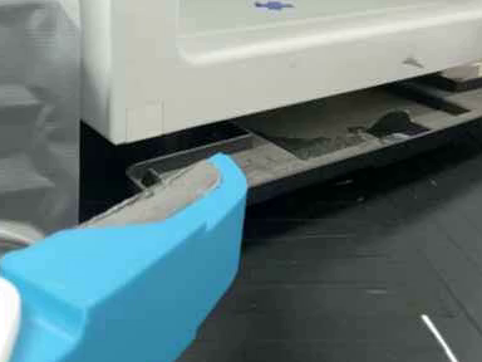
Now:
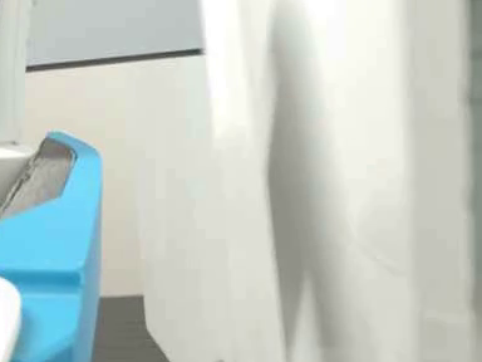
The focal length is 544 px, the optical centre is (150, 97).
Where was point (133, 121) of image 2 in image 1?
out of view
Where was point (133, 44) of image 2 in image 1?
out of view
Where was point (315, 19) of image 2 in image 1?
out of view
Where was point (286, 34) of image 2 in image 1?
out of view
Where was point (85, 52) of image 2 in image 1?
out of view
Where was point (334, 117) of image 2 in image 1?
out of view
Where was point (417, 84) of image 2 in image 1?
out of view
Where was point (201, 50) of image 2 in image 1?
out of view
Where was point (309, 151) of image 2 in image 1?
out of view
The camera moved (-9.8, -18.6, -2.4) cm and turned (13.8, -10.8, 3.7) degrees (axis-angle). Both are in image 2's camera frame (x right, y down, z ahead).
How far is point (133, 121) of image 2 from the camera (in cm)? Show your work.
Same point in image 1: out of view, so can't triangulate
Estimated depth ≈ 53.7 cm
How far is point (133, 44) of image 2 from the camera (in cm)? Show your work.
Same point in image 1: out of view, so can't triangulate
Estimated depth ≈ 26.5 cm
